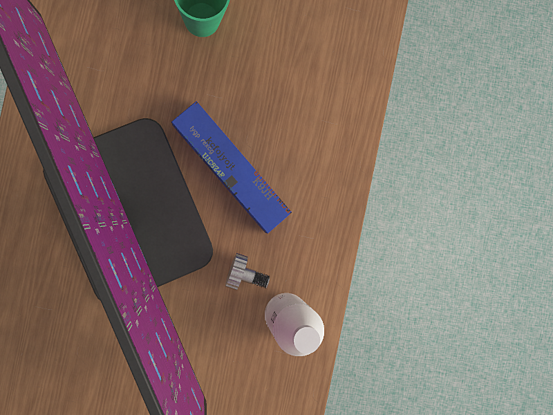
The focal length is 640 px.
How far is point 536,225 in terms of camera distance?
1902mm

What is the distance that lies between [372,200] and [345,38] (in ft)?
3.19

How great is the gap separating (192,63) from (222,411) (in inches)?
19.03

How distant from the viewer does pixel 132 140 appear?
872 mm

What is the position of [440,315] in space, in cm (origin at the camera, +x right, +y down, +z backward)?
(47.5, 31.1, -186.7)

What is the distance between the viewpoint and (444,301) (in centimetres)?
186.8

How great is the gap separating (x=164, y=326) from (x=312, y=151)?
1.129 feet

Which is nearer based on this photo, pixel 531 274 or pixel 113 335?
pixel 113 335

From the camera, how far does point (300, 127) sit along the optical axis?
90.9 cm

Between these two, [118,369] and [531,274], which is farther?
[531,274]

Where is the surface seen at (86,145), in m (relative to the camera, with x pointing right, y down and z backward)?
(-0.203, -0.066, -0.691)

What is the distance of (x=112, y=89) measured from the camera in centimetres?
88.0

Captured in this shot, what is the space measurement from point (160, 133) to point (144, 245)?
15.3cm

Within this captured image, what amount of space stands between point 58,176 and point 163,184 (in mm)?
403

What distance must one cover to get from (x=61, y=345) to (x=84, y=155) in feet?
1.12

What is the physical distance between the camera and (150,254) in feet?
2.87

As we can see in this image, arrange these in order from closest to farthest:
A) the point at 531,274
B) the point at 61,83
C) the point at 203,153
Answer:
the point at 61,83, the point at 203,153, the point at 531,274

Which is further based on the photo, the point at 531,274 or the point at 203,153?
the point at 531,274

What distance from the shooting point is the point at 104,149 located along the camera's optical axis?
86.8cm

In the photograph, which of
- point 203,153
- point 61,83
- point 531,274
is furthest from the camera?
point 531,274

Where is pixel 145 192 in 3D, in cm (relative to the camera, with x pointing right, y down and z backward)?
(-17.8, -2.0, -87.4)

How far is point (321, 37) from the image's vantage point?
913mm

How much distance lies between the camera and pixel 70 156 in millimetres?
556
